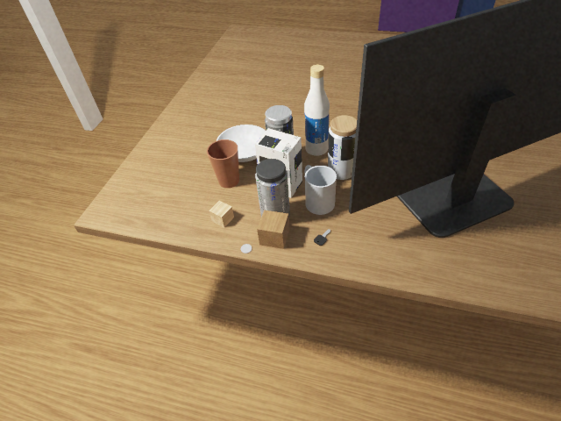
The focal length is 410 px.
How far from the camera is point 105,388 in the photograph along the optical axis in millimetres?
1314

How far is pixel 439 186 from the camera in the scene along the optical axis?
3.153 feet

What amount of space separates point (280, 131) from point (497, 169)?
53.7 cm

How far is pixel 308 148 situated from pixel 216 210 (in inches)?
12.21

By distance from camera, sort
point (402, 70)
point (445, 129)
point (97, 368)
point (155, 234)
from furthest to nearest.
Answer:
1. point (97, 368)
2. point (155, 234)
3. point (445, 129)
4. point (402, 70)

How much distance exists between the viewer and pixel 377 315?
1427mm

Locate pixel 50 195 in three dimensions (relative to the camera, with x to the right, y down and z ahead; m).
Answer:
(-1.084, -0.072, 1.938)

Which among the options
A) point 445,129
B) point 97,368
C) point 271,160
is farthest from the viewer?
point 97,368

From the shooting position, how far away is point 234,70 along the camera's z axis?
139.6 centimetres

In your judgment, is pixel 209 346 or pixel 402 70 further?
pixel 209 346

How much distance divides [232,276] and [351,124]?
86.2 centimetres

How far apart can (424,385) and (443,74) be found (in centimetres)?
98.5

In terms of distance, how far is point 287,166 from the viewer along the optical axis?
0.905 m

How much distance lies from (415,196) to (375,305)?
62.8 cm

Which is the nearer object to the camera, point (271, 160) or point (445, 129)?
point (445, 129)

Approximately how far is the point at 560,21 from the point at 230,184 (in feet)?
2.348

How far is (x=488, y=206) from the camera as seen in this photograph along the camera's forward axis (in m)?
0.911

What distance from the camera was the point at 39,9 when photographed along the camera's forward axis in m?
1.815

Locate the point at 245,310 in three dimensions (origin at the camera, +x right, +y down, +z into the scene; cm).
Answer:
(-12.4, 35.9, 147.0)

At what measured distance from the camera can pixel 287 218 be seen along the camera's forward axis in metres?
0.875

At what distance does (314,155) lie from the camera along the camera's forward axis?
42.39 inches

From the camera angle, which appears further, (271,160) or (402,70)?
(271,160)

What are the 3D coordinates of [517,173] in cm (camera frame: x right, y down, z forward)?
(57.0, -9.0, 98.8)
